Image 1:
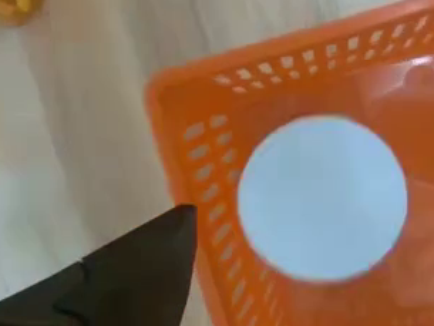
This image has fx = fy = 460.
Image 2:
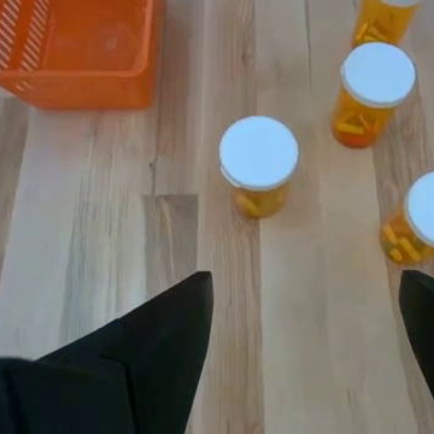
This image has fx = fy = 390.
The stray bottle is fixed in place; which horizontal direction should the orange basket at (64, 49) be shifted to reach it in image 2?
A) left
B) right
B) right
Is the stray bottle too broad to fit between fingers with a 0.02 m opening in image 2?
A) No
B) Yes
B) Yes
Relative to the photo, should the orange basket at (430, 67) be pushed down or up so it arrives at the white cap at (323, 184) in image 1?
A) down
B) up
A) down
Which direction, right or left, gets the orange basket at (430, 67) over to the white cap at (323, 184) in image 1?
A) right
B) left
B) left
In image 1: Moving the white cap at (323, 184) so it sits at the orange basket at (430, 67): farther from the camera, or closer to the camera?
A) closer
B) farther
B) farther
